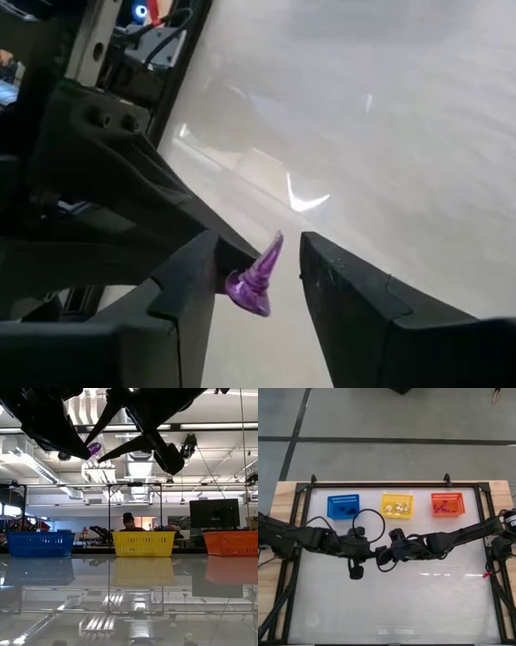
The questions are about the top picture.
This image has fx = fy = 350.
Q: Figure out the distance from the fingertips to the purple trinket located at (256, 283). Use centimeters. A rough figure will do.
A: 1 cm.
